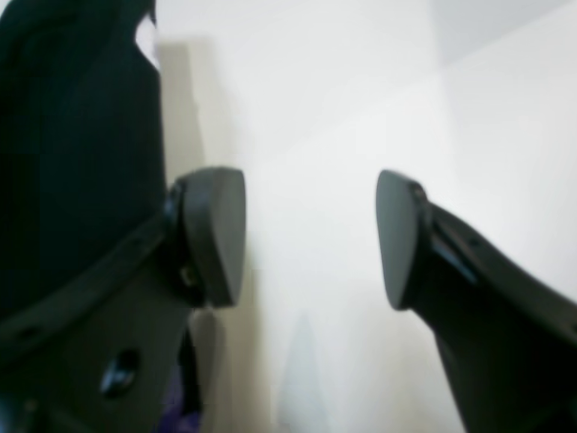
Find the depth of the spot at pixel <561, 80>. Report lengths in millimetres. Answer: 220mm, roughly.
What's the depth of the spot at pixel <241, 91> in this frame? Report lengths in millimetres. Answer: It's 210mm away.
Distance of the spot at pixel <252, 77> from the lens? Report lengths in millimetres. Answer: Its depth is about 213mm.
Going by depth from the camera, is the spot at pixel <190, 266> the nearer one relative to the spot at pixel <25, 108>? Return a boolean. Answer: True
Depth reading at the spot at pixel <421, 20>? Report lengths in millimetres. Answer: Somewhere near 230mm.
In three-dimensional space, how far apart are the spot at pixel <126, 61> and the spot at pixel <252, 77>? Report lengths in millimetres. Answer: I'd say 71mm.
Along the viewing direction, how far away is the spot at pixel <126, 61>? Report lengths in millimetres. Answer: I'd say 183mm.
